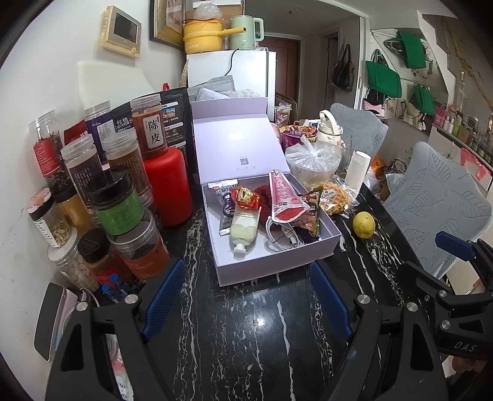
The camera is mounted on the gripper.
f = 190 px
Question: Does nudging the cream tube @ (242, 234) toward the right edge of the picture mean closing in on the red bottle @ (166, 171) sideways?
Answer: no

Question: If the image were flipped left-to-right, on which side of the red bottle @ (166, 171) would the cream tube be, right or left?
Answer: left

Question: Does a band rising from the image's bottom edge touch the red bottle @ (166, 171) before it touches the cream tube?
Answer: no

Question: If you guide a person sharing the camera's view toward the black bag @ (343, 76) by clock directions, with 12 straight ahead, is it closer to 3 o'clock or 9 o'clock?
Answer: 3 o'clock

